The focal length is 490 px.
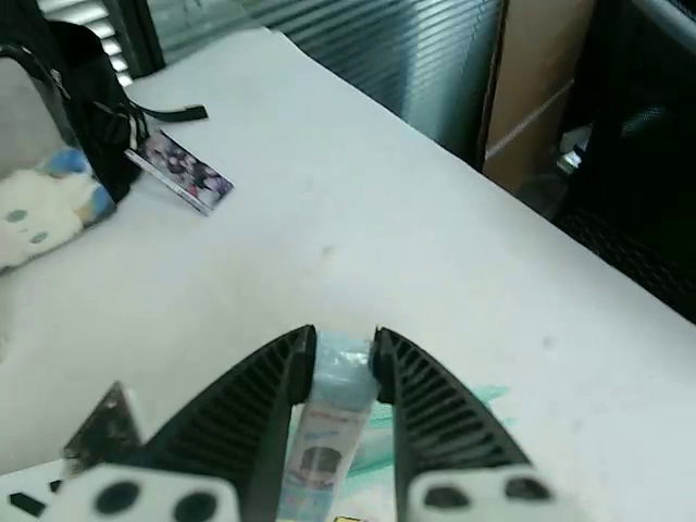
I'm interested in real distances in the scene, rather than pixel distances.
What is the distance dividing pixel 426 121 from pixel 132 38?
73.3 cm

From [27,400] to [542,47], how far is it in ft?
3.950

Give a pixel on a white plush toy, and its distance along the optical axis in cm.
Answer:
(37, 212), 44.0 cm

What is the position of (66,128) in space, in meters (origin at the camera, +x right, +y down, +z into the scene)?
(-0.255, -0.116, 0.430)

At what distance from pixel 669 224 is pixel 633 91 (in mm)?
179

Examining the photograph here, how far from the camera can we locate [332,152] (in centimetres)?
58.4

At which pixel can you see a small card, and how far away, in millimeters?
(179, 170), 520 millimeters

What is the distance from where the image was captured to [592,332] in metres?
0.457

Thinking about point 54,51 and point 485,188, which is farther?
point 485,188

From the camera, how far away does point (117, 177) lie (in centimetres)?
50.2

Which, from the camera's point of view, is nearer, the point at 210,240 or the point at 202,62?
the point at 210,240

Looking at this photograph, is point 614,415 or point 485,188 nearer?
point 614,415

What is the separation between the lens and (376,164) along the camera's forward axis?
1.889ft

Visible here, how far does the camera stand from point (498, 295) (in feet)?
1.567

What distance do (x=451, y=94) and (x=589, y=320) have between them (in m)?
0.858

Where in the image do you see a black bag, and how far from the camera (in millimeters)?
(76, 77), 431 millimeters

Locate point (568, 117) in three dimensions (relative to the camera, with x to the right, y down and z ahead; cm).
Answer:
(65.1, -44.6, 153.0)

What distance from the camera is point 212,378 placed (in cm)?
41.6

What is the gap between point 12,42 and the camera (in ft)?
1.206

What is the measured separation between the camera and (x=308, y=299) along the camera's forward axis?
46.7 centimetres
